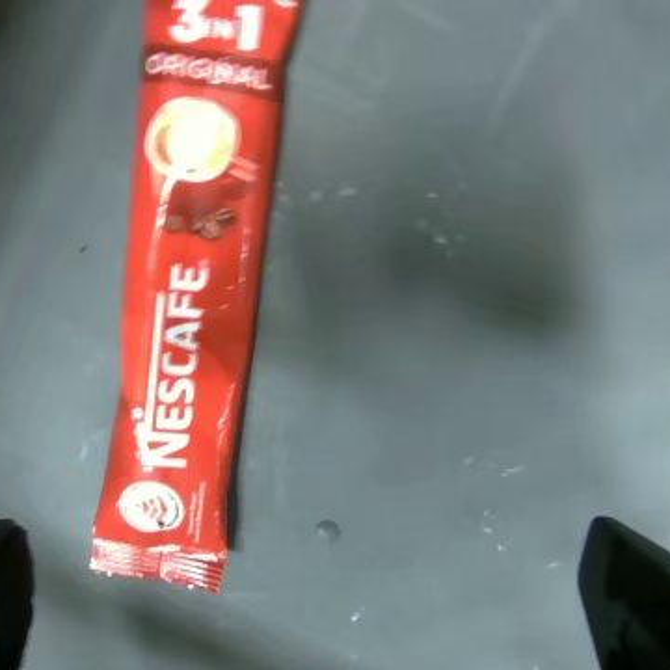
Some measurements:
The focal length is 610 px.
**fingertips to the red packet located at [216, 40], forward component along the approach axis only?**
Roughly 0.065 m.

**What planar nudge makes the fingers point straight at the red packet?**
About 0.017 m left and 0.073 m up.

